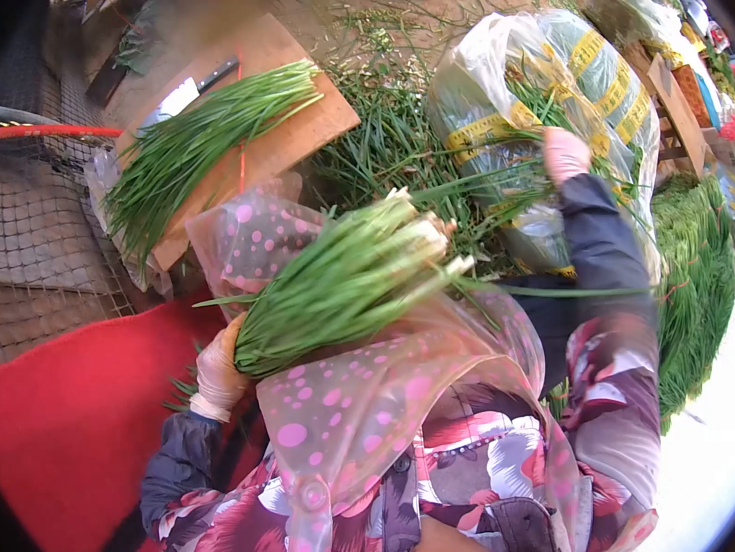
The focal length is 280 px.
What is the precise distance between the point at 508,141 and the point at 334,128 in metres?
0.306

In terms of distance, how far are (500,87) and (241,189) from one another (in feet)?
1.487

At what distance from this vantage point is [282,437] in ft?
0.595

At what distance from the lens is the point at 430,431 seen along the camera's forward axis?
180mm

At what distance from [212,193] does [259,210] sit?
173mm

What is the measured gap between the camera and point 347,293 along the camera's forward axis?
261 millimetres

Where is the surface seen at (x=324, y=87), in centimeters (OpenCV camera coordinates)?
(-7.5, -32.5, 40.5)

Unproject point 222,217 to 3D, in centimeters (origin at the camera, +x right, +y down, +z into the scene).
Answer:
(-18.8, -7.6, 32.8)

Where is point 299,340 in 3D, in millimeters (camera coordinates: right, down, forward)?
(-70, 66, 280)

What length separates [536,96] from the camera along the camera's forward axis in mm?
384

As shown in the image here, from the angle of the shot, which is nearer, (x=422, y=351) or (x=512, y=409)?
(x=512, y=409)

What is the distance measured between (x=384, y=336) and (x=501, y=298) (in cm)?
24.8

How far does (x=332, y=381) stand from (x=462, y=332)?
0.604ft

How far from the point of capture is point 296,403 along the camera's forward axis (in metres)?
0.221

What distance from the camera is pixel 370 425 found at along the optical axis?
0.612 feet

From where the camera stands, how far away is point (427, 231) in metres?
0.257

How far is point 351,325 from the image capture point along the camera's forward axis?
0.273 meters

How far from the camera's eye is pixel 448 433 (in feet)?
0.583

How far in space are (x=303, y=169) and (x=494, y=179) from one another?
0.442m
